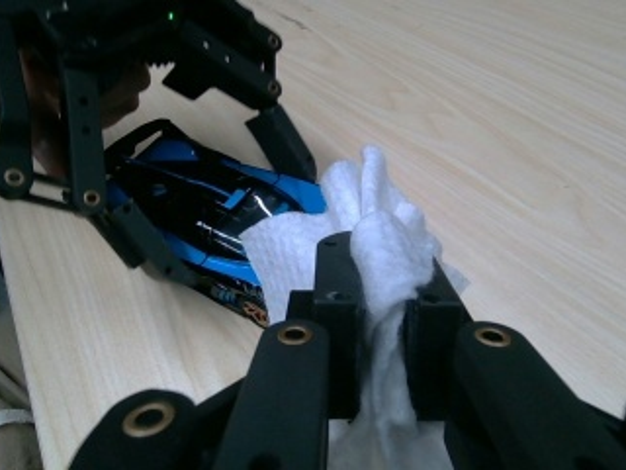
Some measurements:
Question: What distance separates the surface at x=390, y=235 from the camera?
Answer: Around 3.7 inches.

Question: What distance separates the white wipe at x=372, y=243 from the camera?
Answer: Around 3.6 inches.

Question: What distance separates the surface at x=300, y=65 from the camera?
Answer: Around 12.8 inches.

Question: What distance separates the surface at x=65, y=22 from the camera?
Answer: Around 5.6 inches.

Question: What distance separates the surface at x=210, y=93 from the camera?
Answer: Around 12.3 inches.

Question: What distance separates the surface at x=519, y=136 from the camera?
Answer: Around 9.5 inches.

